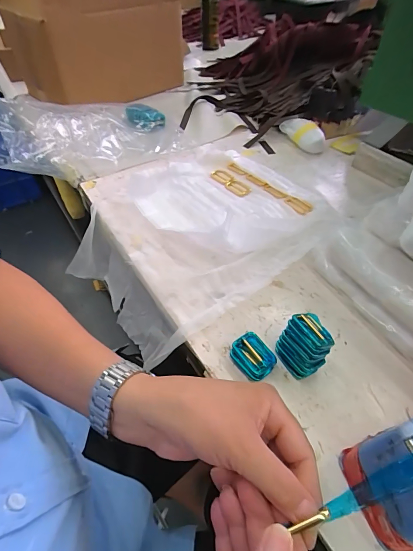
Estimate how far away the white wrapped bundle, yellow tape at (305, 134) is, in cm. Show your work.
Opposite edges: (286, 120), (321, 152)
Actual span ~ 10.3 cm
Span in pixels = sqrt((321 - 286)**2 + (152 - 120)**2) = 47 px
Focal length ~ 320 px
Distance from the camera = focal length * actual span / span in pixels = 320 * 10.3 / 47 = 70.1 cm
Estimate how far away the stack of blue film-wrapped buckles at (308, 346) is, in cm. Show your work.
Opposite edges: (288, 320), (322, 365)
Actual span ~ 5.9 cm
Span in pixels = sqrt((322 - 288)**2 + (365 - 320)**2) = 56 px
Distance from the camera = focal length * actual span / span in pixels = 320 * 5.9 / 56 = 33.7 cm
